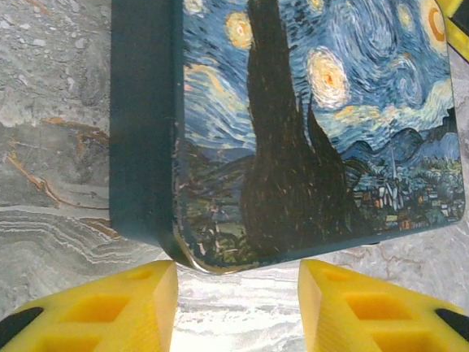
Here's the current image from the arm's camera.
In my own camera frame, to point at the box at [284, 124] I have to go up.
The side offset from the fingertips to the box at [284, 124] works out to 1.4 centimeters to the right.
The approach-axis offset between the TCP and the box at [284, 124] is 2.6 centimeters.
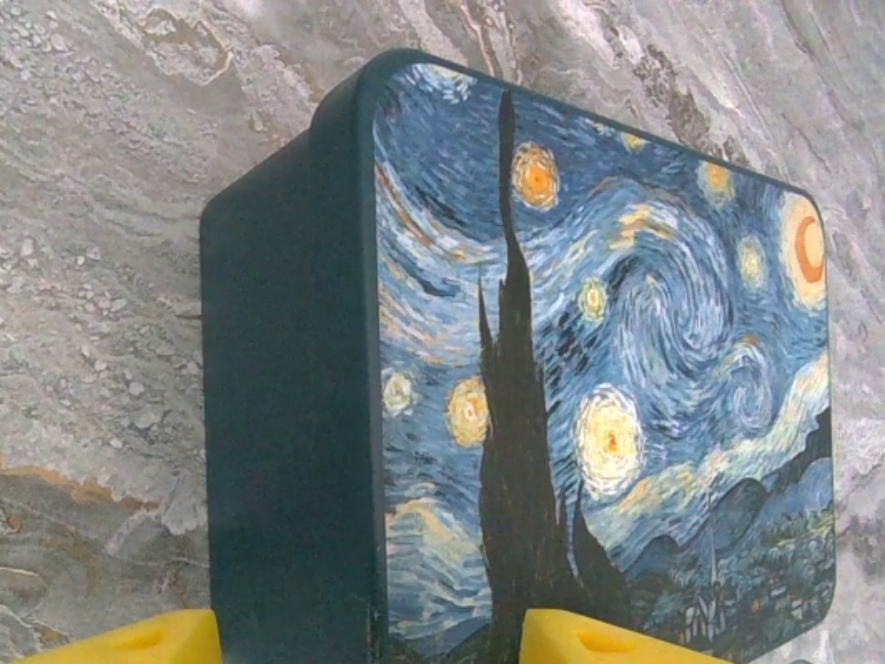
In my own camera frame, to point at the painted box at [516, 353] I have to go up.
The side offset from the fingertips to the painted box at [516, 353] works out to 2.6 centimeters to the right.
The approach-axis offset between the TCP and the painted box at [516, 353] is 4.2 centimeters.
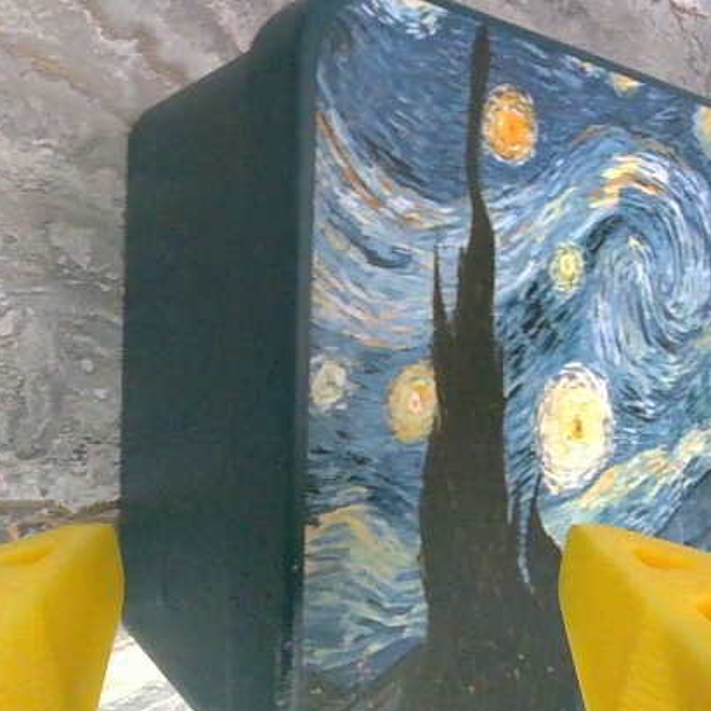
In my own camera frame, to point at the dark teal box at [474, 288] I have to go up.
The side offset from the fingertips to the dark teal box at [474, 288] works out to 2.1 centimeters to the right.
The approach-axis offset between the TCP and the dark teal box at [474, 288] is 2.8 centimeters.
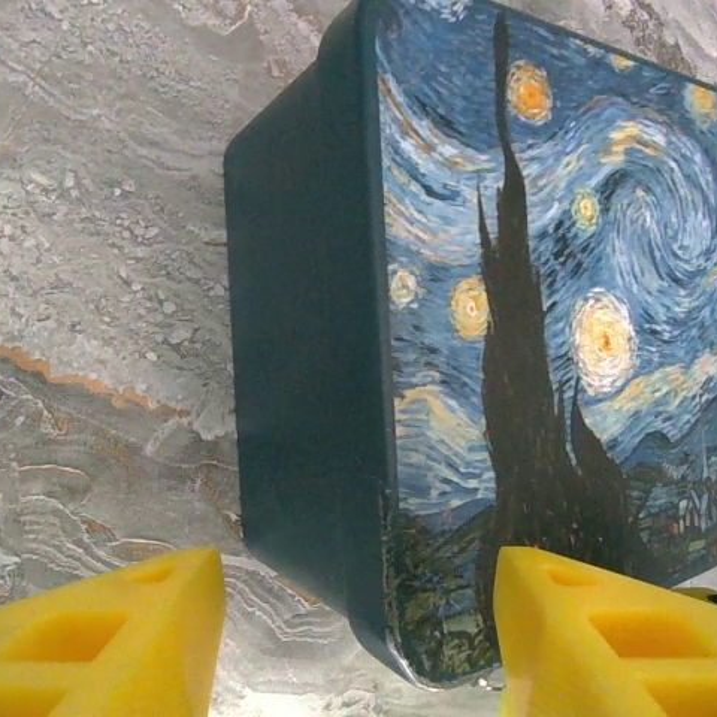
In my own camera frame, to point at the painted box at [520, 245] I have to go up.
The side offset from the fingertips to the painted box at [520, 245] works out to 3.1 centimeters to the right.
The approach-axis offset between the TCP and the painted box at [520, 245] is 4.5 centimeters.
